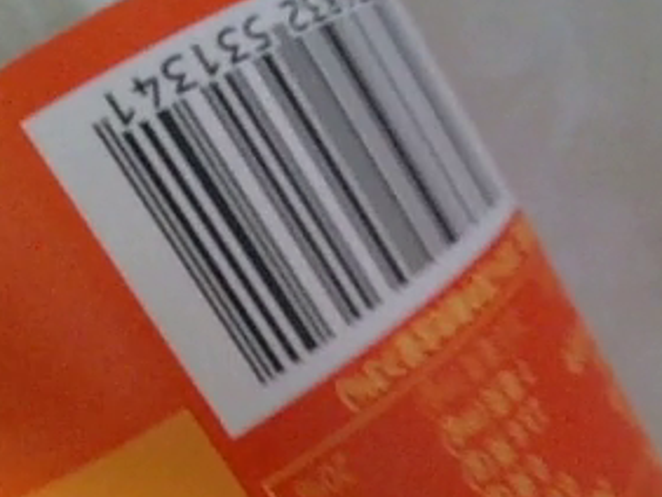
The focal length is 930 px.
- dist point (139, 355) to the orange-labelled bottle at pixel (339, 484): 0.016 m
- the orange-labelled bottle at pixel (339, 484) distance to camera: 0.062 m
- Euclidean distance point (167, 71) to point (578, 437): 0.040 m
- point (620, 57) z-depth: 0.138 m
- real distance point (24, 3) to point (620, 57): 0.083 m
